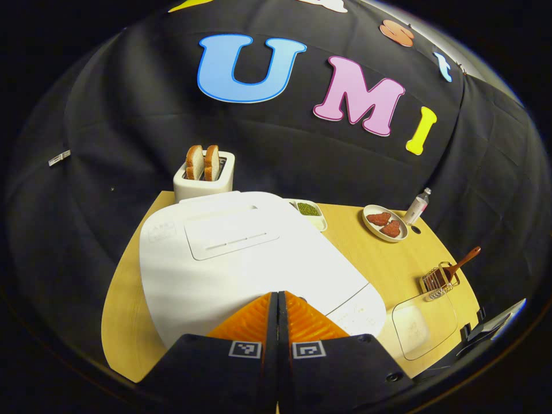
Question: How far back from the lens is point column 364, row 194?
Answer: 76.0cm.

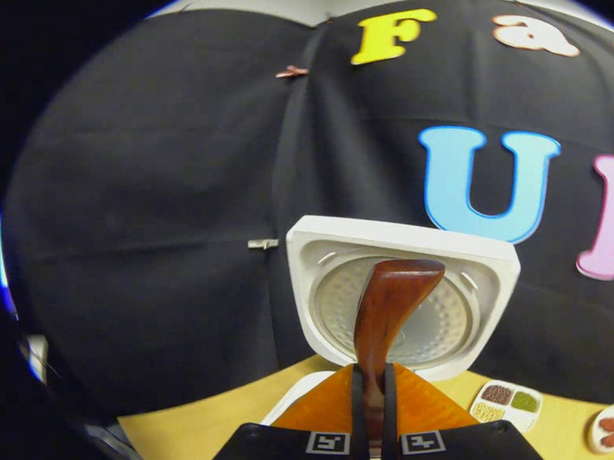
Question: How far back from the lens is point column 527, row 96?
Answer: 33.1cm.

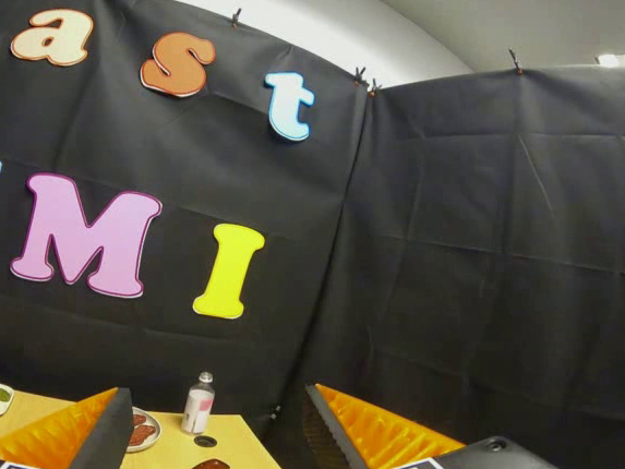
Question: How far back from the lens is point column 317, row 319?
Answer: 113.6cm.

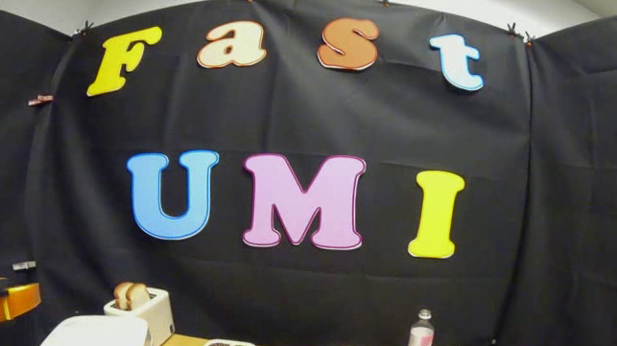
Question: How far back from the lens is point column 363, row 255?
Answer: 87.2cm.

